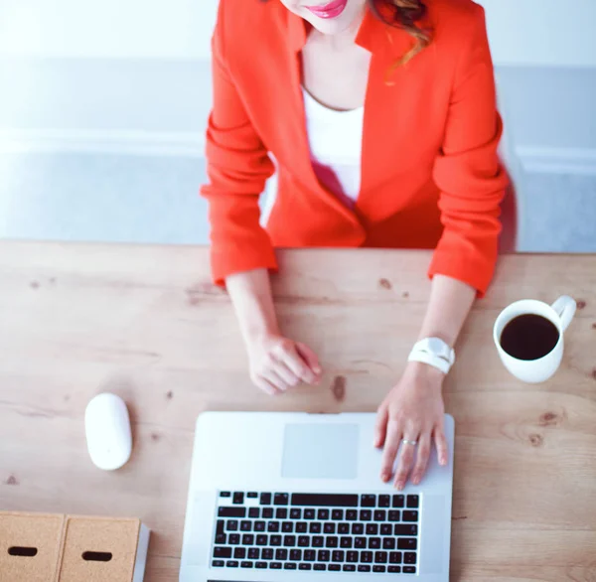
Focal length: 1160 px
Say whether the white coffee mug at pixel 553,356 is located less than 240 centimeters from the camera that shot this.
yes
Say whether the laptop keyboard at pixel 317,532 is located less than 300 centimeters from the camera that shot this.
yes
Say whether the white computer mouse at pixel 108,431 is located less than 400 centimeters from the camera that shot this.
yes
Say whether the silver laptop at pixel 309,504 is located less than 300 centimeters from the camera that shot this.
yes
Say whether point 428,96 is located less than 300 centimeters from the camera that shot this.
yes
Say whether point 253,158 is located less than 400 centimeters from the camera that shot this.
yes
